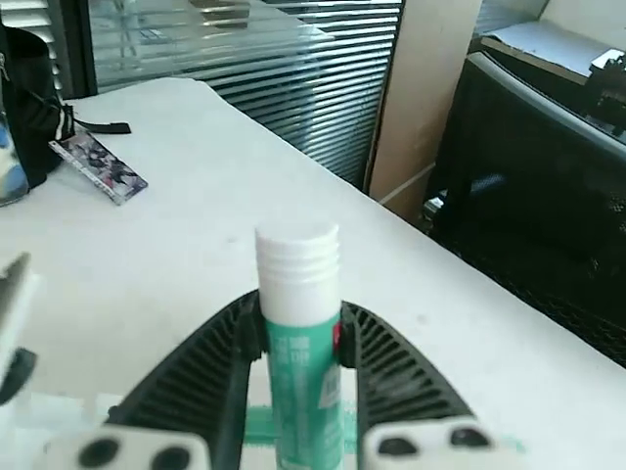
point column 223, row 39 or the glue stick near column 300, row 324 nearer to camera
The glue stick near column 300, row 324

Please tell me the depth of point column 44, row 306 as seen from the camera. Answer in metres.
Approx. 0.38 m

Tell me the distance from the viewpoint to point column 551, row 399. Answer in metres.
Approx. 0.42 m

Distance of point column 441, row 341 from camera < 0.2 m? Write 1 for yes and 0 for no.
0

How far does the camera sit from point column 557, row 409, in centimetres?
Approx. 41 cm

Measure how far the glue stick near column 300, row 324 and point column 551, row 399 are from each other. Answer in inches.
Approx. 15 in

